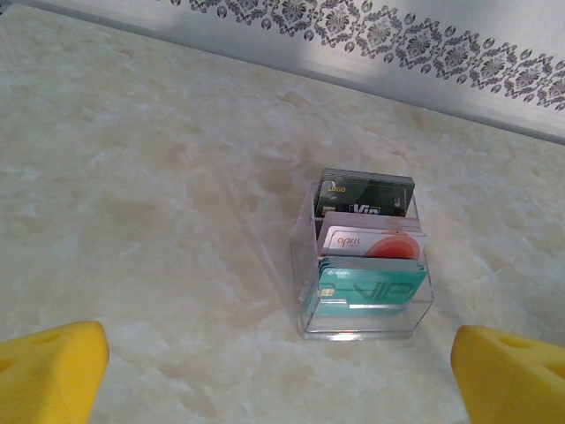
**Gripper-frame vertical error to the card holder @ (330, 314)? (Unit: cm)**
down by 13.2 cm

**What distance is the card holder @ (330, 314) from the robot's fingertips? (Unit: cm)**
21.1 cm

